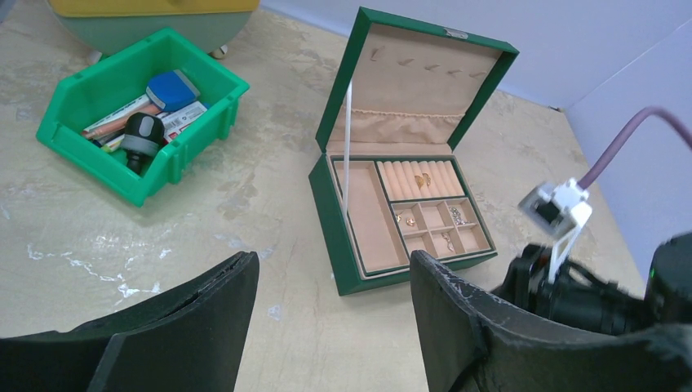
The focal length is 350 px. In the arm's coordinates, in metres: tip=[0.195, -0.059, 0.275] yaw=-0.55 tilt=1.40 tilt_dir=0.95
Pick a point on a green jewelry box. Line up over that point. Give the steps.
Green jewelry box: pixel (423, 69)
Going straight down, the gripper lands at: (239, 349)
Error right in the image ≈ 0.145 m
Error up in the image ≈ 0.303 m
Image right, in the arm's axes = (cos(yaw), sin(yaw)) = (cos(-0.55), sin(-0.55)) = (0.853, -0.523)
Image up, in the arm's axes = (-sin(yaw), cos(yaw)) = (0.523, 0.853)
Move = error right × image right + error up × image up = 0.145 × (0.853, -0.523) + 0.303 × (0.523, 0.853) = (0.282, 0.183) m
New position = tip + move = (0.195, -0.059) + (0.282, 0.183) = (0.477, 0.124) m
Length of the move = √(0.282² + 0.183²) = 0.336 m
Already lined up (within 0.02 m)? 0.336 ≥ 0.02, so no
